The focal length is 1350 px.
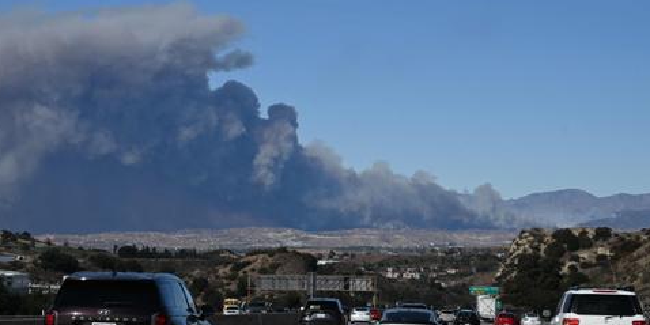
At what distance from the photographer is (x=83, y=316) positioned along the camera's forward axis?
19.4 meters

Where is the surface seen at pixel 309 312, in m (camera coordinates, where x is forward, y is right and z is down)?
(54.65, -0.63, 6.04)

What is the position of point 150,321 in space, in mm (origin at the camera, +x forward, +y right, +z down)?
(19489, -2521, 2295)

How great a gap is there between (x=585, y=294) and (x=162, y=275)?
12.3 m

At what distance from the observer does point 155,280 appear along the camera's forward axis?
1998 centimetres

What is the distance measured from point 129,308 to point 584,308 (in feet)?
43.9

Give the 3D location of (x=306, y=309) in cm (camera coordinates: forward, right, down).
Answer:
(5496, -75, 596)

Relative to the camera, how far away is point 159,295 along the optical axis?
19845 mm

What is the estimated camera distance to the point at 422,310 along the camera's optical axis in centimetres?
3515

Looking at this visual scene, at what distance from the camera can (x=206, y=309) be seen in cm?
2307

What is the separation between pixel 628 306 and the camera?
29.8 metres

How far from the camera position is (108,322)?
19.4 m

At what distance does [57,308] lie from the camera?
64.4ft

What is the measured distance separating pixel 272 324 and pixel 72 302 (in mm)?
44503

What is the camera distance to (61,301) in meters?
19.6
